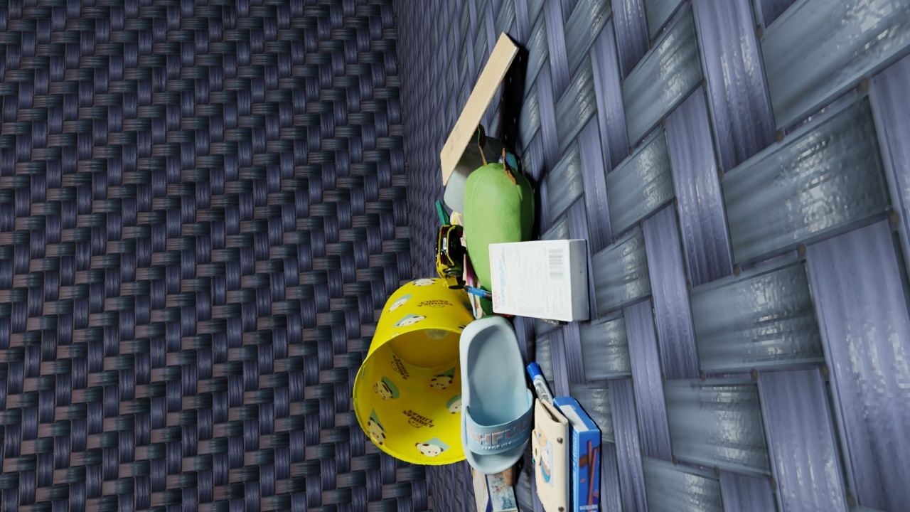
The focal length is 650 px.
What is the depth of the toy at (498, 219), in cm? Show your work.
Opposite edges: (481, 127), (481, 289)
Real size across the line of sight ≈ 21.7 cm
Size in pixels = 289 - 127 = 162 px
Depth = focal length × real size / size in pixels = 650 × 21.7 / 162 = 87.1 cm
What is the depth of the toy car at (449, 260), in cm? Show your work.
Opposite edges: (450, 224), (450, 288)
Real size across the line of sight ≈ 9.3 cm
Size in pixels = 288 - 224 = 64 px
Depth = focal length × real size / size in pixels = 650 × 9.3 / 64 = 94.5 cm
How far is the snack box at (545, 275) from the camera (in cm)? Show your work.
Opposite edges: (490, 280), (587, 280)
Real size across the line of sight ≈ 10.9 cm
Size in pixels = 587 - 490 = 97 px
Depth = focal length × real size / size in pixels = 650 × 10.9 / 97 = 73.0 cm
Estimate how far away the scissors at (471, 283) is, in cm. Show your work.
Opposite edges: (466, 256), (478, 317)
Real size across the line of sight ≈ 8.6 cm
Size in pixels = √((478 - 466)² + (317 - 256)²) = 62 px
Depth = focal length × real size / size in pixels = 650 × 8.6 / 62 = 90.2 cm
